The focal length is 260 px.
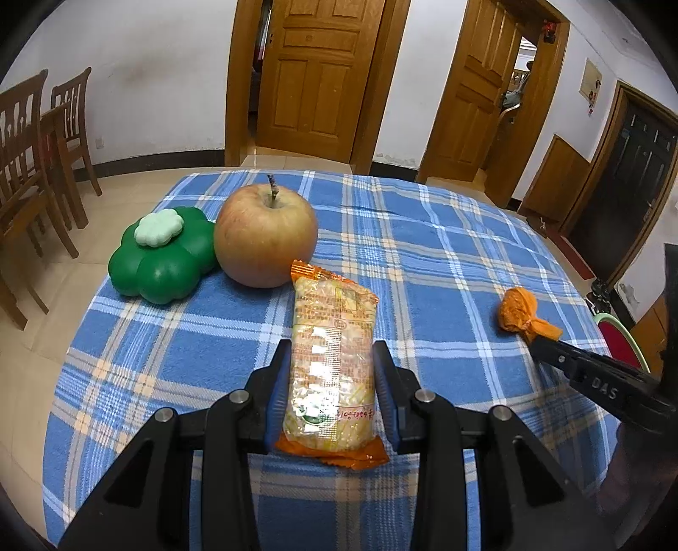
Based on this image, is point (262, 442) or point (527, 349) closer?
point (262, 442)

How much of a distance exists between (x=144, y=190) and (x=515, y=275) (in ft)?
5.931

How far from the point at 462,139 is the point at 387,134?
33.95 inches

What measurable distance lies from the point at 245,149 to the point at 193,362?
1934 mm

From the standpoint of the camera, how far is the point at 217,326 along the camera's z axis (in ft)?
0.477

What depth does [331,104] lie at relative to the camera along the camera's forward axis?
5.033 feet

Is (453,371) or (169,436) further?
(453,371)

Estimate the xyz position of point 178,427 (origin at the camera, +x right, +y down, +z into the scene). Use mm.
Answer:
(-48, 45, 59)

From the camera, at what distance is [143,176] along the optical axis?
137.0cm

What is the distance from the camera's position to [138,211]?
3.586ft

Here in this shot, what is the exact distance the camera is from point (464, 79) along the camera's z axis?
4.398 feet

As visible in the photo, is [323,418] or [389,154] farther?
[389,154]

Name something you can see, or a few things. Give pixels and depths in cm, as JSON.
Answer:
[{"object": "apple", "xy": [266, 235], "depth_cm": 13.7}, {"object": "wrapper", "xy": [519, 314], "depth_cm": 17.3}, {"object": "snack packet", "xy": [333, 373], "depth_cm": 10.3}, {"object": "green flower-shaped container", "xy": [163, 254], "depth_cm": 14.2}]

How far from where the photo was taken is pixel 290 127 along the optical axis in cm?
170.2

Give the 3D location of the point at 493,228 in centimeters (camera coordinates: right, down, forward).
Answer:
(21.5, -7.0, 30.4)

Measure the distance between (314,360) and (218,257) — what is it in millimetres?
88

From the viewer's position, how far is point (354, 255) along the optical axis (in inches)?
8.32

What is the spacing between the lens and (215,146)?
142.3 cm
